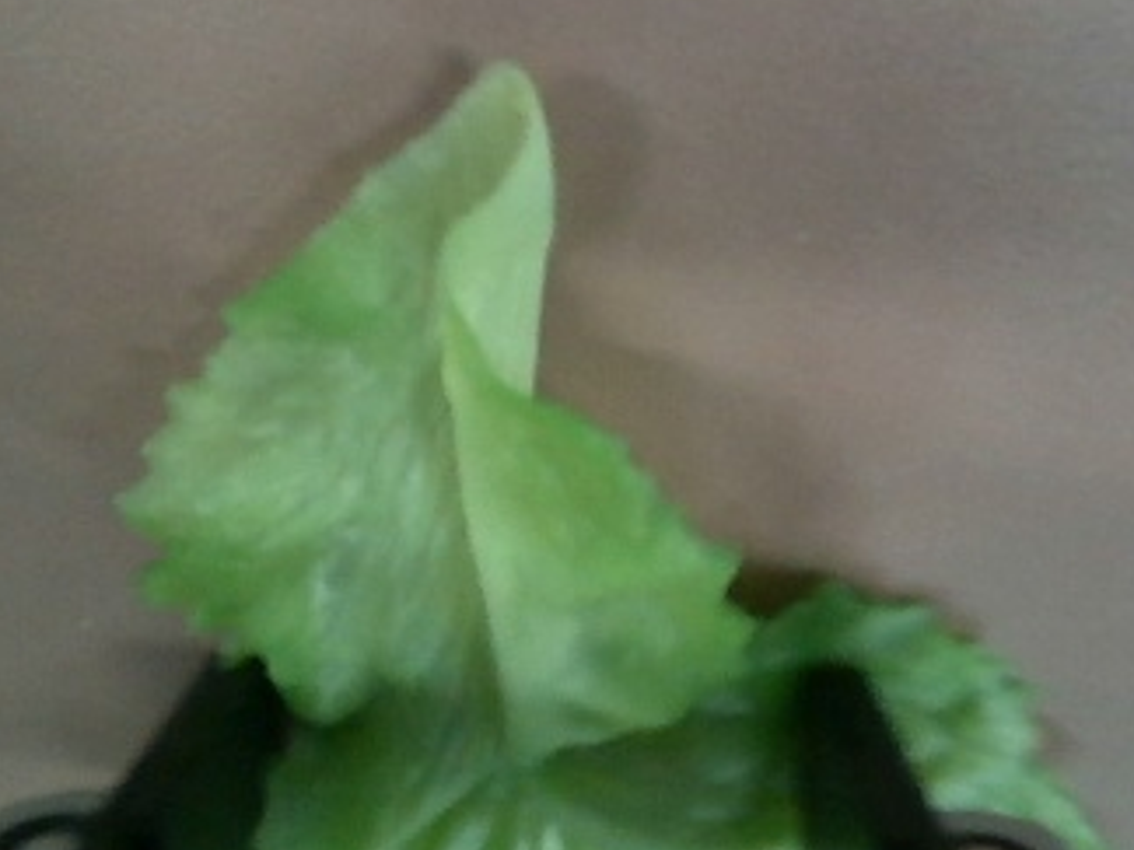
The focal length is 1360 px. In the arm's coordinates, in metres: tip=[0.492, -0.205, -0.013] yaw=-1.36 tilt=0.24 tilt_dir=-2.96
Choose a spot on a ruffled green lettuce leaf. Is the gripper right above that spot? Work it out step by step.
Ruffled green lettuce leaf: at (509, 736)
Going straight down, the gripper lands at: (549, 721)
Error right in the picture ≈ -0.002 m
Error up in the picture ≈ 0.020 m
Picture right, in the arm's axes = (cos(yaw), sin(yaw)) = (cos(-1.36), sin(-1.36)) = (0.209, -0.978)
Picture up, in the arm's axes = (-sin(yaw), cos(yaw)) = (0.978, 0.209)
Move = error right · picture right + error up · picture up = -0.002 · (0.209, -0.978) + 0.020 · (0.978, 0.209) = (0.019, 0.006) m
New position = tip + move = (0.492, -0.205) + (0.019, 0.006) = (0.511, -0.199) m
Distance to move = √(0.019² + 0.006²) = 0.01992 m
Lined up (within 0.02 m)? 0.01992 < 0.02, so yes
